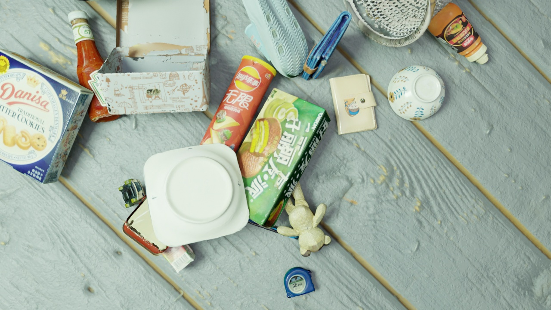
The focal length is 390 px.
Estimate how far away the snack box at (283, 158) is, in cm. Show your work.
Endpoints: (314, 104), (250, 220)
Real size ≈ 24.7 cm
Size in pixels = sqrt((314 - 250)^2 + (220 - 104)^2) = 132 px
Distance = focal length * real size / size in pixels = 390 * 24.7 / 132 = 73.0 cm
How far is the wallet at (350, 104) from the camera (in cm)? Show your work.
Endpoints: (349, 75), (359, 132)
Real size ≈ 11.5 cm
Size in pixels = sqrt((359 - 349)^2 + (132 - 75)^2) = 58 px
Distance = focal length * real size / size in pixels = 390 * 11.5 / 58 = 77.3 cm
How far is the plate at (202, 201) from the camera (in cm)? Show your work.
Endpoints: (147, 203), (243, 184)
Real size ≈ 16.3 cm
Size in pixels = sqrt((243 - 147)^2 + (203 - 184)^2) = 98 px
Distance = focal length * real size / size in pixels = 390 * 16.3 / 98 = 64.9 cm
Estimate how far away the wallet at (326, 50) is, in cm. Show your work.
Endpoints: (345, 11), (306, 79)
Real size ≈ 14.8 cm
Size in pixels = sqrt((345 - 306)^2 + (79 - 11)^2) = 78 px
Distance = focal length * real size / size in pixels = 390 * 14.8 / 78 = 74.0 cm
